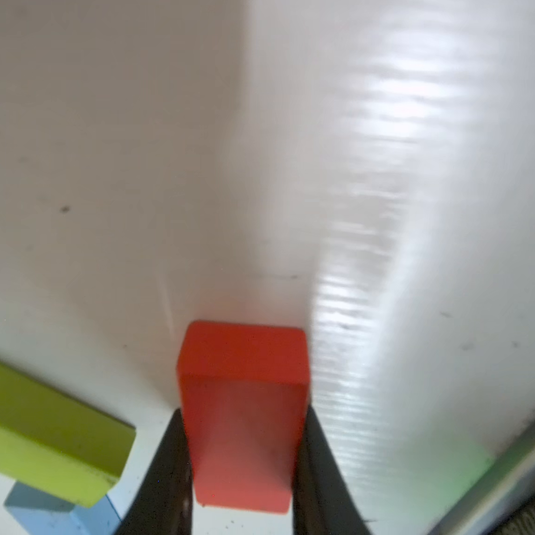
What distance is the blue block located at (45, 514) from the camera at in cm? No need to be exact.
12cm.
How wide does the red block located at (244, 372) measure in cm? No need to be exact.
3cm.
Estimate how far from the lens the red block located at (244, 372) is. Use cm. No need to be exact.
7cm.
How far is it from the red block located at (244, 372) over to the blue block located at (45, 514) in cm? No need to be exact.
11cm.
